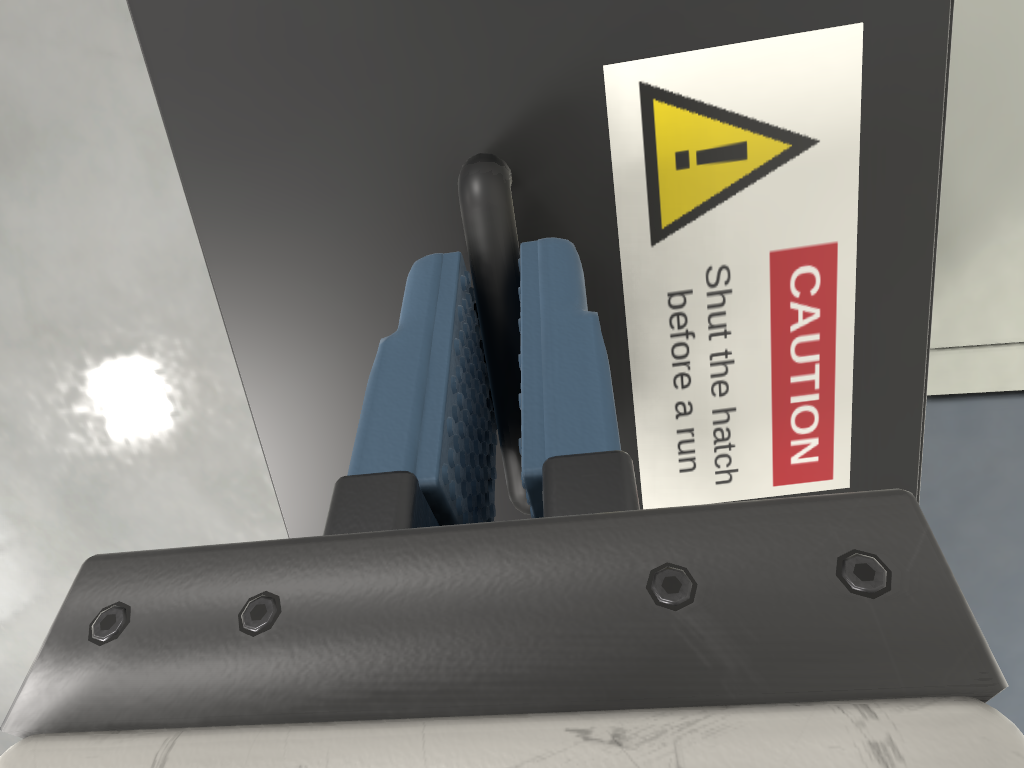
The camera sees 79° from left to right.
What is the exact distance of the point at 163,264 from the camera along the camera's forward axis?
5.429 feet

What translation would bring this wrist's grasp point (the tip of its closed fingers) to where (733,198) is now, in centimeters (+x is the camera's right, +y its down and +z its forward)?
(4.9, -2.7, 0.5)

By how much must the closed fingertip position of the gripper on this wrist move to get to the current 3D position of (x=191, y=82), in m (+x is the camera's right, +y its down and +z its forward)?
(-0.067, -0.050, 0.000)

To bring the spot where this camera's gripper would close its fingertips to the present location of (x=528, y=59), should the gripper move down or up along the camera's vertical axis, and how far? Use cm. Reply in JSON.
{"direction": "up", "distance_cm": 5.3}

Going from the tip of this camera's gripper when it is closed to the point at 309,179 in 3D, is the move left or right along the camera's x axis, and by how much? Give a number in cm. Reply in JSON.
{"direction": "left", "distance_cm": 4.4}

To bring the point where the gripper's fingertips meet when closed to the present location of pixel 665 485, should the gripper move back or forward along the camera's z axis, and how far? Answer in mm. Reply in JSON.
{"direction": "forward", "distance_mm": 28}

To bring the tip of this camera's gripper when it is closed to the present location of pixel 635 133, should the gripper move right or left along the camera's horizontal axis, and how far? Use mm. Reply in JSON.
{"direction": "right", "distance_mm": 27}

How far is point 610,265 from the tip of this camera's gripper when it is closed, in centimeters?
2.9

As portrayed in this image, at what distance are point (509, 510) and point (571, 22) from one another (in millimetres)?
113

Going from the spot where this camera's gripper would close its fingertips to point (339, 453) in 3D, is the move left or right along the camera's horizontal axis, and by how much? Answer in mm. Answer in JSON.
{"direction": "left", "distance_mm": 43}

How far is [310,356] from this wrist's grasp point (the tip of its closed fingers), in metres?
0.052

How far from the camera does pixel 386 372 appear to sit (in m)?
0.097

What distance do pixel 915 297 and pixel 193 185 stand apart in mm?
164

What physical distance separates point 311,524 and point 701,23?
148 millimetres

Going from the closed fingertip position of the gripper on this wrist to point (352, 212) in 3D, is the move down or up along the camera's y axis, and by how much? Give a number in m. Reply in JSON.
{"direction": "up", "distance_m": 0.025}

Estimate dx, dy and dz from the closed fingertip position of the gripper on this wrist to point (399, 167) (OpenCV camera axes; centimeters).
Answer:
(-2.4, -3.3, 0.5)

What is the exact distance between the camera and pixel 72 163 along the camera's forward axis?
5.279ft

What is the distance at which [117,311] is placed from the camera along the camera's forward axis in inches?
68.45

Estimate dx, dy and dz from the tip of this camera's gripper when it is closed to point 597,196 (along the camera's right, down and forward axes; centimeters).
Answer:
(2.0, -2.7, 0.6)

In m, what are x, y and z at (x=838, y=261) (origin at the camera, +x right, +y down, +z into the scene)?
(0.073, -0.027, 0.139)
